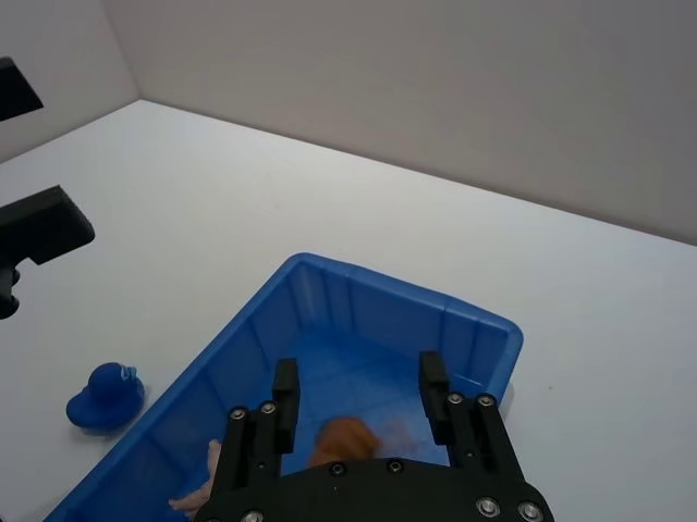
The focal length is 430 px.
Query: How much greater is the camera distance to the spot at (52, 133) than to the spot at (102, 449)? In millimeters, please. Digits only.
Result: 391
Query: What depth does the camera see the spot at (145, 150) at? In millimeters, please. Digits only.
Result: 640
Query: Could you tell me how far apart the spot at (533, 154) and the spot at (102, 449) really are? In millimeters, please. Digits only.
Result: 470
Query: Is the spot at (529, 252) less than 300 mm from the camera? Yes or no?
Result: No.
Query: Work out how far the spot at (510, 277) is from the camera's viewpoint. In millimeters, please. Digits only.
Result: 393
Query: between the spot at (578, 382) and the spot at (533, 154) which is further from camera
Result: spot at (533, 154)
